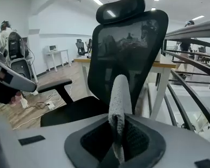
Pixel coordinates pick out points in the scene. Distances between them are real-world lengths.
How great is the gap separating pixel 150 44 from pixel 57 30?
3.95 meters

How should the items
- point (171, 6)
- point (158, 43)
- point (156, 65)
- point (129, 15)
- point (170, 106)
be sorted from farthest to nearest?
point (171, 6) → point (170, 106) → point (156, 65) → point (129, 15) → point (158, 43)

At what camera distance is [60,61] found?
3.47 meters

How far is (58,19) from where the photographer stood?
2.65m

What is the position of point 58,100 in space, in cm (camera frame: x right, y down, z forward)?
(-82.4, 30.9, 141.2)

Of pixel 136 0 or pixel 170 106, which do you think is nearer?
pixel 136 0

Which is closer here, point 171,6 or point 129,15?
point 129,15

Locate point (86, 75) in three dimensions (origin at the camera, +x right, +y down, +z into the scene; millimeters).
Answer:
(-184, -82, 792)

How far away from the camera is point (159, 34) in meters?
0.21

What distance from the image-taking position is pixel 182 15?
92.75 inches

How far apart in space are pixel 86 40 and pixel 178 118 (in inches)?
208.48

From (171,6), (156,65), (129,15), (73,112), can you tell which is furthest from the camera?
(171,6)

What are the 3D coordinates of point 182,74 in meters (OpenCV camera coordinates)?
(1.535, -0.141, 1.177)

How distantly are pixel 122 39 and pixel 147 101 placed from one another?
1.13m

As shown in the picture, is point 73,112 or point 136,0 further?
point 73,112

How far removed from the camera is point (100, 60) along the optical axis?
1.650 feet

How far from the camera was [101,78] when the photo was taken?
50.8cm

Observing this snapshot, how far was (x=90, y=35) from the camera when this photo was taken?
4702 millimetres

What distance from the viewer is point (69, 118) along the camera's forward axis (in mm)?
513

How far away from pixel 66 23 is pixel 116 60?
13.534 feet

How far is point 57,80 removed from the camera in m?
2.23

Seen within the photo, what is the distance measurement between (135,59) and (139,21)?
16.7cm

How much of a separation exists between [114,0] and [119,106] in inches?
197.62
